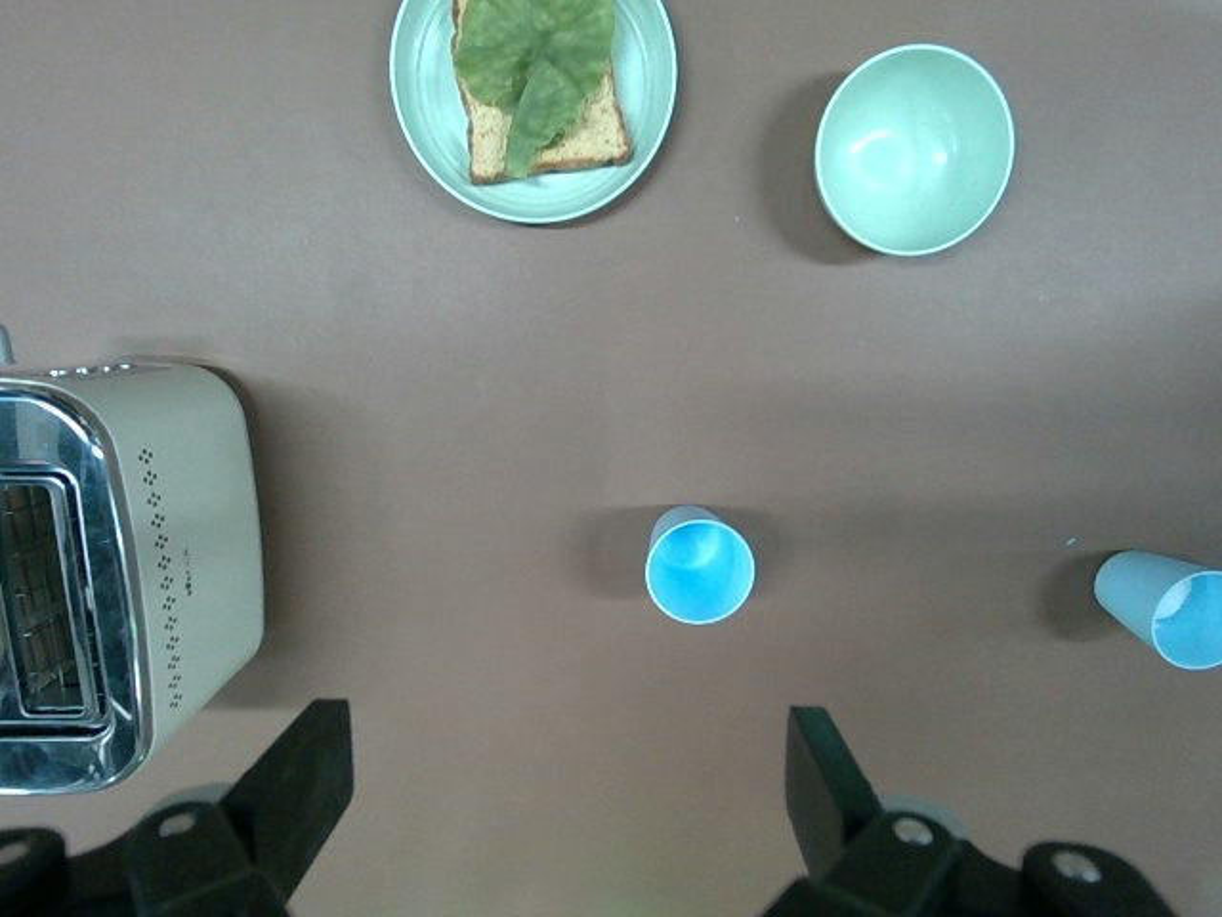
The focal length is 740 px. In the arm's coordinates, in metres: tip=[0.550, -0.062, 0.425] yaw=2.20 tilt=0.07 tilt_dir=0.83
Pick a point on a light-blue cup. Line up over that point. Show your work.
Light-blue cup: at (697, 564)
Spot straight below the gripper: (596, 459)
Offset right in the picture ≈ 0.079 m
Offset up in the picture ≈ -0.085 m
Picture right, in the arm's axes = (cos(yaw), sin(yaw)) = (cos(2.20), sin(2.20)) = (-0.589, 0.808)
Picture up, in the arm's axes = (-sin(yaw), cos(yaw)) = (-0.808, -0.589)
Move = offset right × picture right + offset up × picture up = 0.079 × (-0.589, 0.808) + (-0.085) × (-0.808, -0.589) = (0.022, 0.114) m
New position = tip + move = (0.550, -0.062) + (0.022, 0.114) = (0.572, 0.052) m
Length of the move = √(0.022² + 0.114²) = 0.116 m
Lined up to begin with (within 0.02 m)? 0.116 ≥ 0.02, so no
